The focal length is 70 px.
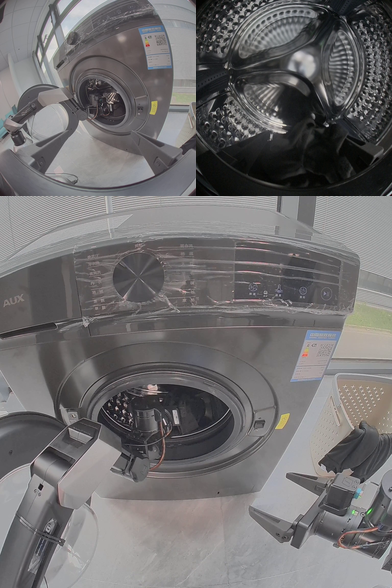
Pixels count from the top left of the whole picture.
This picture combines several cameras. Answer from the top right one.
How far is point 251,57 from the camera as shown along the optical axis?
16.7 cm

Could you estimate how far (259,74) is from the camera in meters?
0.185

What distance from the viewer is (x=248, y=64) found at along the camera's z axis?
175mm

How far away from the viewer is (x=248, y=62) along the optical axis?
0.173m

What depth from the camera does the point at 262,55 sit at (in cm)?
16.1

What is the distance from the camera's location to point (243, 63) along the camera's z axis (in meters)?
0.174

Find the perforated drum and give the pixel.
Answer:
[379, 63]
